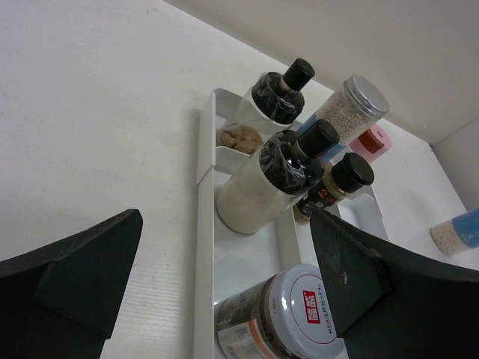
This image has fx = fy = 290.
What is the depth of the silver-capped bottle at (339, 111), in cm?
33.8
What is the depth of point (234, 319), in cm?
22.5
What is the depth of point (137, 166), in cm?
30.3
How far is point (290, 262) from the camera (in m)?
0.312
